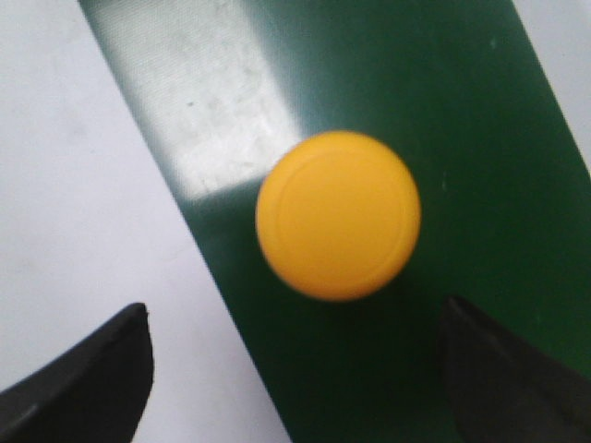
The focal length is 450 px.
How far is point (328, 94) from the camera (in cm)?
17.9
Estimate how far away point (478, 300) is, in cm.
18.2
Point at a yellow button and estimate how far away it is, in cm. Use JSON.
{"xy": [339, 207], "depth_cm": 10.3}
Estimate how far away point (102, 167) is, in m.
0.251
